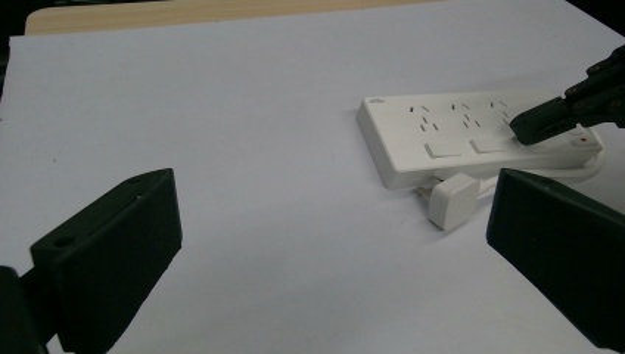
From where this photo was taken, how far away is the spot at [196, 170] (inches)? 9.6in
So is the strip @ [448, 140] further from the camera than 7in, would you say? yep
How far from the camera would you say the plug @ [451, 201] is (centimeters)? 22.2cm
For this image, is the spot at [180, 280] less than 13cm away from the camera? nope
